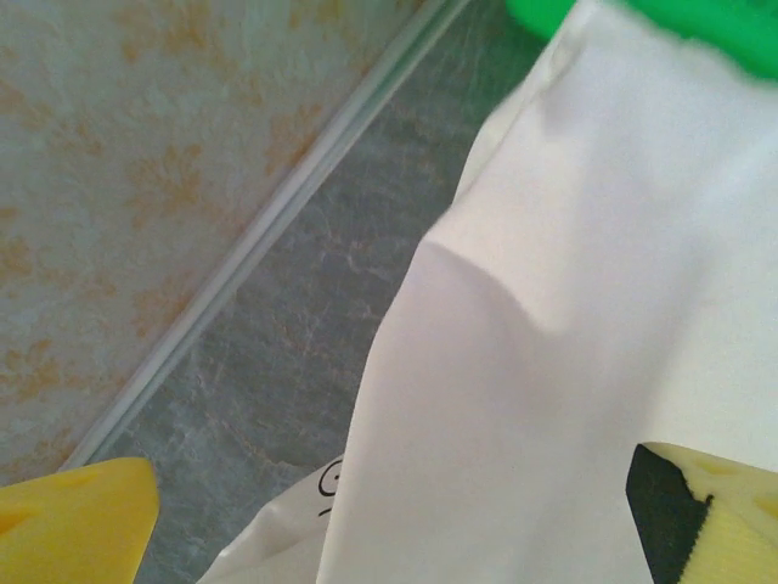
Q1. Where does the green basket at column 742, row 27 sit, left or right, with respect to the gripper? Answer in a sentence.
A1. Relative to the gripper, the green basket is on the right.

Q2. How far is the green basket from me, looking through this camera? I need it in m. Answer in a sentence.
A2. From the lens, the green basket is about 0.144 meters away.

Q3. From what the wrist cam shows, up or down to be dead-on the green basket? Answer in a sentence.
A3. In image space, the end effector points at the green basket after moving up.

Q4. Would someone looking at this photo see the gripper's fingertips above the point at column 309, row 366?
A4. No.

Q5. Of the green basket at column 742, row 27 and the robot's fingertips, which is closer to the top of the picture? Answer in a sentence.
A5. The green basket at column 742, row 27 is nearer the top of the picture than the robot's fingertips.

